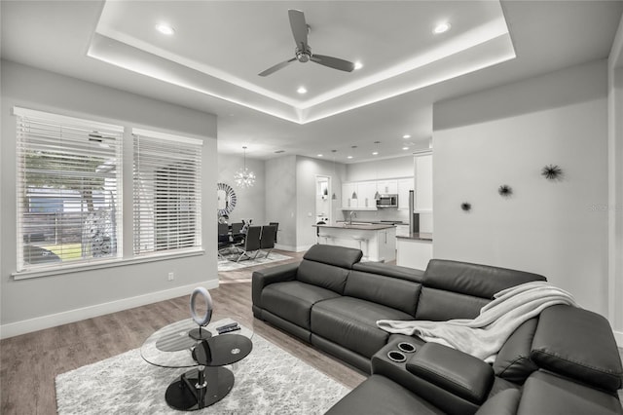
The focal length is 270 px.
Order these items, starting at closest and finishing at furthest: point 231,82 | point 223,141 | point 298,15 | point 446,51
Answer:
point 298,15, point 446,51, point 231,82, point 223,141

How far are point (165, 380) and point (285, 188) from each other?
6.75 m

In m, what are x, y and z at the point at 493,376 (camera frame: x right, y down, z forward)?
(0.92, 0.86, 1.38)

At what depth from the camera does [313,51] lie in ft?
10.7

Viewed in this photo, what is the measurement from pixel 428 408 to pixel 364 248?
517 centimetres

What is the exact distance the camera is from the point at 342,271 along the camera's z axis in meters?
3.17

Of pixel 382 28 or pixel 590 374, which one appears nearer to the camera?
pixel 590 374

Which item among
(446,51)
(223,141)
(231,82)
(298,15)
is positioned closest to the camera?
(298,15)

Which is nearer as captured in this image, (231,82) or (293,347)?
(293,347)

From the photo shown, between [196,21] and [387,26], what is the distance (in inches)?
76.4

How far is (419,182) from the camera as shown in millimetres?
4891

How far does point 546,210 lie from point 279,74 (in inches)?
150

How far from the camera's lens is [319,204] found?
1049 centimetres

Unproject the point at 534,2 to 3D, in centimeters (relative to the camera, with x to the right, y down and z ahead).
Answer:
(175, -161, 214)

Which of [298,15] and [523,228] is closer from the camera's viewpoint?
[298,15]

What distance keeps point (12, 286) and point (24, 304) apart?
0.23 meters

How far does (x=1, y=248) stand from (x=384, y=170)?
8.86 metres

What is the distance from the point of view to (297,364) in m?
2.38

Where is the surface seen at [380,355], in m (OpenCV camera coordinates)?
(0.42, 0.89, 1.65)

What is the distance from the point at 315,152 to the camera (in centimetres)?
799

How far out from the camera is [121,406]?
1.90 metres

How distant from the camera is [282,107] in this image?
4.84 meters

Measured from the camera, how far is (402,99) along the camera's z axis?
3996 mm
